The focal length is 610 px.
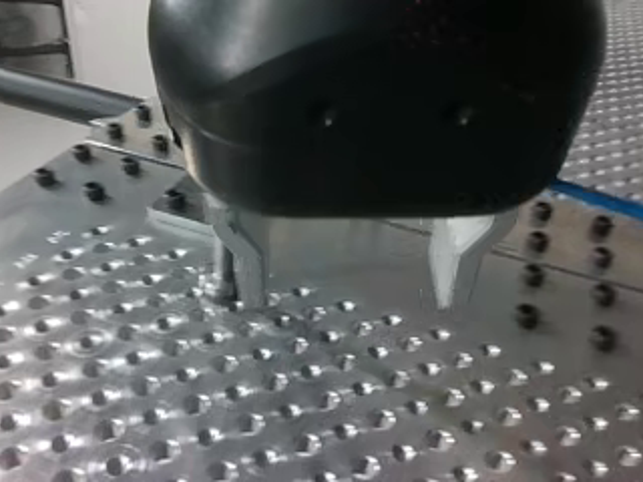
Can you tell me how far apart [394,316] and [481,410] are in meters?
0.05

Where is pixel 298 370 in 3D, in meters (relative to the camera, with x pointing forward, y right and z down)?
(0.224, -0.009, 0.048)

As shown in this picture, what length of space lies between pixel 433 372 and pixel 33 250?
0.584 feet

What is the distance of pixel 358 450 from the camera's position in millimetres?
197

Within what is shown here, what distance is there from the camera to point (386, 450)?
0.651 feet

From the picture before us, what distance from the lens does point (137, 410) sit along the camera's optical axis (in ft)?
0.66

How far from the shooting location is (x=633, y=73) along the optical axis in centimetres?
52.5

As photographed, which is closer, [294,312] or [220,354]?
[220,354]

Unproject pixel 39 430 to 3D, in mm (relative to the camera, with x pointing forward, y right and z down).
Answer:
(191, -89, 60)

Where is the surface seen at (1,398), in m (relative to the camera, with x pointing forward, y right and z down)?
(0.200, -0.106, 0.052)

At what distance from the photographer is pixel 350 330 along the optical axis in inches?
9.63

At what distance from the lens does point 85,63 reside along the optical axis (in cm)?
177.9

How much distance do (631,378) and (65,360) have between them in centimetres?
21.3

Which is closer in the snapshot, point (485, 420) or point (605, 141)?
point (485, 420)

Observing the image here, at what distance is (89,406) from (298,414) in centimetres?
7.0

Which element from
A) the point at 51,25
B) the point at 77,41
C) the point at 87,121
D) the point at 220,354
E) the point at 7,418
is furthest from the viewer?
the point at 51,25

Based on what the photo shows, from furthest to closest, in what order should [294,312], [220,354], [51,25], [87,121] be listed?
1. [51,25]
2. [87,121]
3. [294,312]
4. [220,354]

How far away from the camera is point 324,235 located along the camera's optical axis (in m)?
0.30

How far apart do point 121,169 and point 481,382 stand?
215 millimetres

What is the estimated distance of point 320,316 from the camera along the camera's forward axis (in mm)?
249

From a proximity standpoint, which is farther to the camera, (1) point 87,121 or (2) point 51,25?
(2) point 51,25

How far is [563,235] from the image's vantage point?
12.59 inches

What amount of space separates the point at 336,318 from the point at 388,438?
6.0 centimetres
